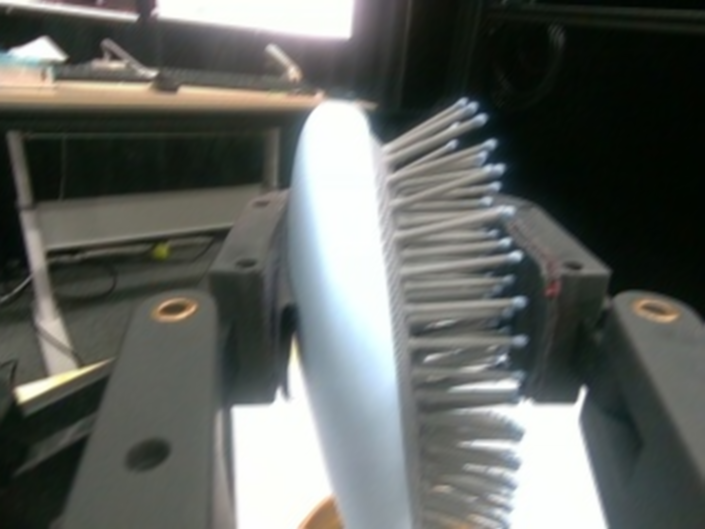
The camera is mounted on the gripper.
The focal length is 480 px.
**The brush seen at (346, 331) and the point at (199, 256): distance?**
81.8 in

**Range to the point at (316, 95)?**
56.1 in

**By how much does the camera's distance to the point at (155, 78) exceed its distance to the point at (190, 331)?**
44.0 in

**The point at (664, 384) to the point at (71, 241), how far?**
66.9 in

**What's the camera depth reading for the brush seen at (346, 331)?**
3.1 in

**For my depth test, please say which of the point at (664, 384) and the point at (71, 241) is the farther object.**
the point at (71, 241)

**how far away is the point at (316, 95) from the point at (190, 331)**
57.1 in

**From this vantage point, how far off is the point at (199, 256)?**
80.8 in

